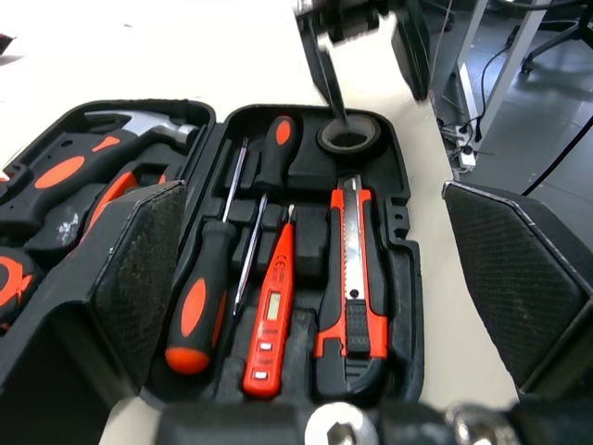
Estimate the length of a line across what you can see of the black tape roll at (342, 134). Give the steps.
True size ≈ 4.9 cm
Opposite edges: (318, 134), (379, 134)
Size in the image = 379 - 318 = 61 px
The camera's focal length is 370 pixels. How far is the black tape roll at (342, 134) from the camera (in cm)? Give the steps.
Depth = focal length · true size / size in the image = 370 · 4.9 / 61 = 29.7 cm
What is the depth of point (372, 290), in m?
0.205
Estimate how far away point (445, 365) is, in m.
0.188
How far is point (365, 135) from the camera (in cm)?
29.6
